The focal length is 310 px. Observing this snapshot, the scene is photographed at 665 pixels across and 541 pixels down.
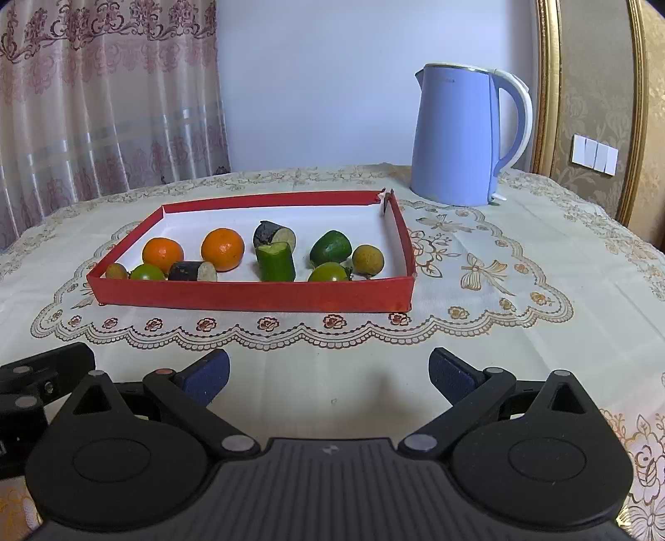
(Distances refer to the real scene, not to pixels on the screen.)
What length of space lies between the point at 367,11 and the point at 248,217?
924 millimetres

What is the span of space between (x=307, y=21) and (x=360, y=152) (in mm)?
557

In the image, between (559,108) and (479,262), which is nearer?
(479,262)

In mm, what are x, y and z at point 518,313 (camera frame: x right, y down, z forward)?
(164, 32, 235)

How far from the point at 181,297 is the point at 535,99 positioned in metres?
0.99

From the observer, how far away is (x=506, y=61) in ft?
2.23

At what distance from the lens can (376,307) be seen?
0.785 feet

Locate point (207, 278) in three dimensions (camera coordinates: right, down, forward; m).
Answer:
(-0.102, 0.001, 0.246)

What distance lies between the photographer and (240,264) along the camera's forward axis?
1.005 feet

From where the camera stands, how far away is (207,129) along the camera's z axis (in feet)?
3.84

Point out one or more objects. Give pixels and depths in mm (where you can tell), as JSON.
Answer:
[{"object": "cream embroidered cloth", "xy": [499, 266], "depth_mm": 296}, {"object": "light blue electric kettle", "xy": [461, 135], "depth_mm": 400}, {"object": "switch panel", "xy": [593, 154]}, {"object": "red shallow box", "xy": [249, 296], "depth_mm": 235}]

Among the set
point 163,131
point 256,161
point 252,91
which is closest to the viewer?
point 163,131

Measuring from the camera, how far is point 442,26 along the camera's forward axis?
700mm

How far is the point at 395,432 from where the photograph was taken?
0.513 feet

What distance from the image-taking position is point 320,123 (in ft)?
3.46

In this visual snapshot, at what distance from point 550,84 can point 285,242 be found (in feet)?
2.91

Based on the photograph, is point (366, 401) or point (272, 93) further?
point (272, 93)

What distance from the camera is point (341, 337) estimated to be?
0.22 meters
